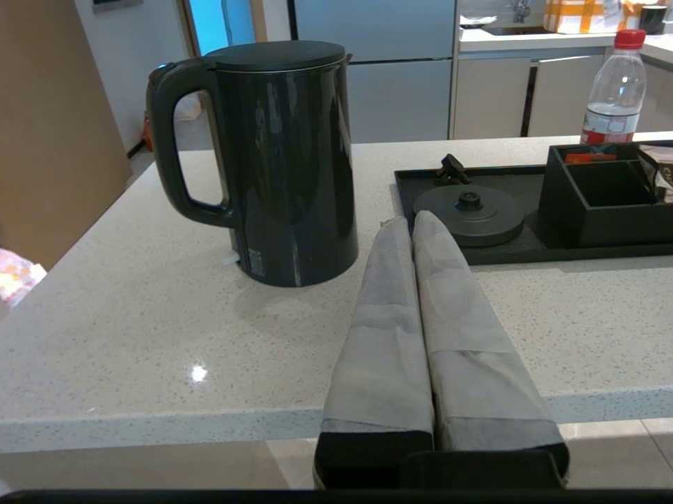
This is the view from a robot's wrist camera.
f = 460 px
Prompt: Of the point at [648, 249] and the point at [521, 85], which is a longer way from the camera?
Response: The point at [521, 85].

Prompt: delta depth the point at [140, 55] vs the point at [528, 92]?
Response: Around 2.06 m.

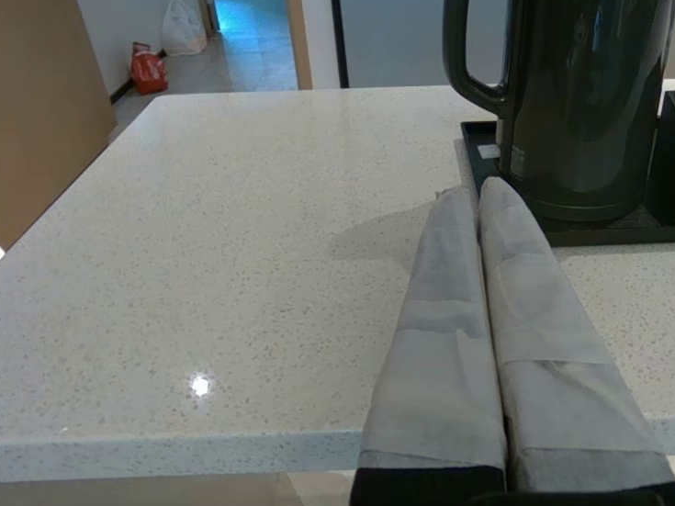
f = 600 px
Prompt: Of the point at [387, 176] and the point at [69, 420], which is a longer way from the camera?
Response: The point at [387, 176].

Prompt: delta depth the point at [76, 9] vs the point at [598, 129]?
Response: Around 2.53 m.

